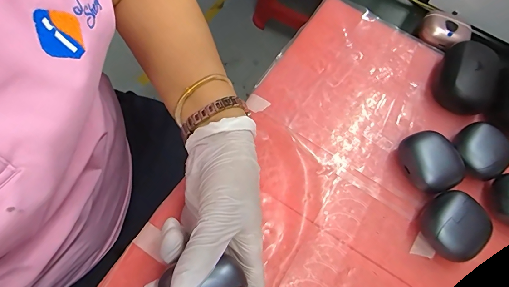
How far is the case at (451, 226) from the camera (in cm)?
27.4
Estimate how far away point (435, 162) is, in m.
0.286
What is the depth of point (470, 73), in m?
0.327
